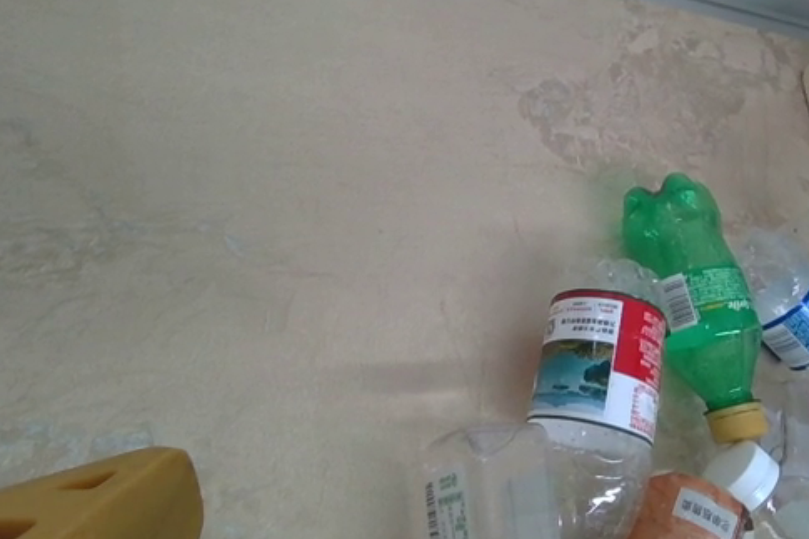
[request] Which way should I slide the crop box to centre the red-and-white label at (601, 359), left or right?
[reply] right
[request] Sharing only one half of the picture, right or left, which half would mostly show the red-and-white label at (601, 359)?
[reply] right
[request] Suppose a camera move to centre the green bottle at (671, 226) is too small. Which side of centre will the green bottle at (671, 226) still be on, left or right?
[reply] right
